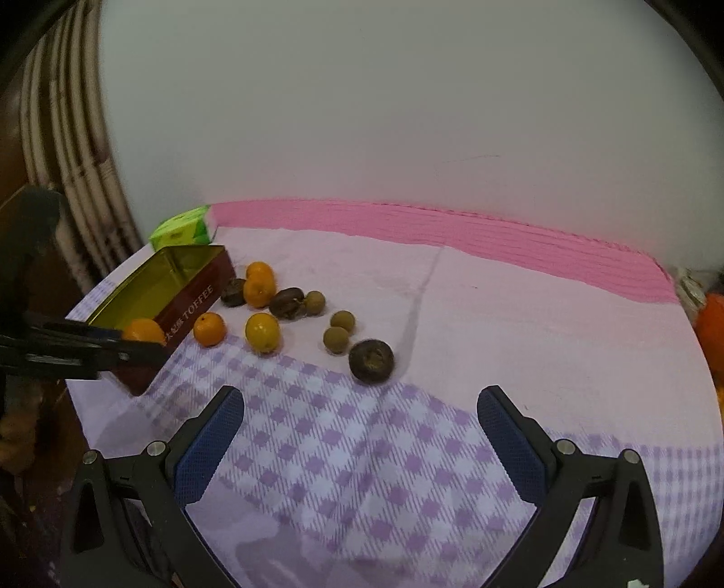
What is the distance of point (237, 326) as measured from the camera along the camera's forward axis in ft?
1.00

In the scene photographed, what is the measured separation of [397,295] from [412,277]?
0.04 meters

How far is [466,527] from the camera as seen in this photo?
0.436 feet

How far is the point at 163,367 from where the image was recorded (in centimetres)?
26.1

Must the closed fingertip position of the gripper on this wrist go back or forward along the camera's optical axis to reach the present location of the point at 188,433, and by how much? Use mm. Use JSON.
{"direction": "back", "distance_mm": 60}

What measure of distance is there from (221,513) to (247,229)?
0.51 meters

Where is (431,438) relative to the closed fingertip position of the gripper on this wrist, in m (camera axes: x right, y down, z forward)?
(0.053, 0.063, 0.059)

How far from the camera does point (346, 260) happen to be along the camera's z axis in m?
0.39

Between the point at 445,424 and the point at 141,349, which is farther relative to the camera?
the point at 445,424

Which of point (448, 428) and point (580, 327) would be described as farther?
point (580, 327)

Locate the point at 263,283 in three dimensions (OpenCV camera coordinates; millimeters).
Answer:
(-113, -26, 316)

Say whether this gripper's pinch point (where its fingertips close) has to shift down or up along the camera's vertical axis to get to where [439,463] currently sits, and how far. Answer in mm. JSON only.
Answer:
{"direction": "down", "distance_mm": 77}

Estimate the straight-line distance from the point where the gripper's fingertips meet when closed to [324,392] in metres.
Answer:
0.12

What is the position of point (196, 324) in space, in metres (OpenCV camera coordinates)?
(-0.180, 0.021, 0.271)

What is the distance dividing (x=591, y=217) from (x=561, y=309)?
0.27m

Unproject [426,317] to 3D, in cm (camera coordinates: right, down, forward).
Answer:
(7.1, 1.2, 29.1)

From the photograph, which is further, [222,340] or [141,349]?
[222,340]

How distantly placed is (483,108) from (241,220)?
0.54 m

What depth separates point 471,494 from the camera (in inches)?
5.97

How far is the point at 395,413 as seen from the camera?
0.20m

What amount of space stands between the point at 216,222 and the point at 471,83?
2.035 ft

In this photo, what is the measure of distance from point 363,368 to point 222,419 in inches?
6.08

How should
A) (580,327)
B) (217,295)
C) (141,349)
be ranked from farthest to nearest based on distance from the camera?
(217,295)
(580,327)
(141,349)

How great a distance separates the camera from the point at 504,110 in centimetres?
34.3

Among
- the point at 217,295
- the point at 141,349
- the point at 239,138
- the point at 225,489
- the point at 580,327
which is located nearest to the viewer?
the point at 141,349

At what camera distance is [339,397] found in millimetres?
229

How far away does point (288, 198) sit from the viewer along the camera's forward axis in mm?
635
